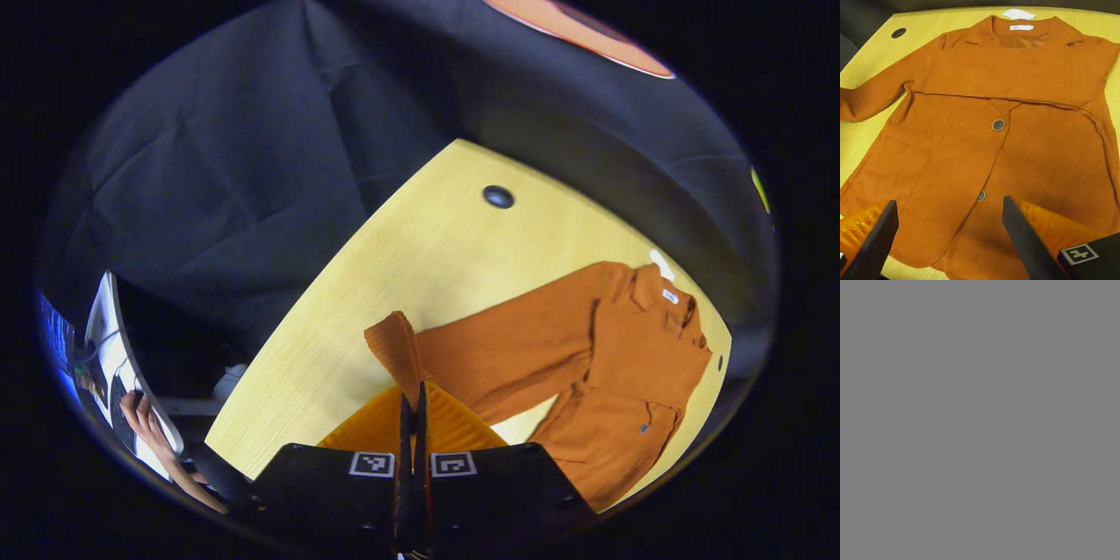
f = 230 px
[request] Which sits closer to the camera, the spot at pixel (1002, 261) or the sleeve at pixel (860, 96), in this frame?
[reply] spot at pixel (1002, 261)
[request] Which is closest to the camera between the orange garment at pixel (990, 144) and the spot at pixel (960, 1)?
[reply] orange garment at pixel (990, 144)
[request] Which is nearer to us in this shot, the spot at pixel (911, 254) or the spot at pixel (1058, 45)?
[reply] spot at pixel (911, 254)
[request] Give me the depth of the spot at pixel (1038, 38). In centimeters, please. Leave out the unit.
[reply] 42.3
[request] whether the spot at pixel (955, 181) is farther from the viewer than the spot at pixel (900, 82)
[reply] No
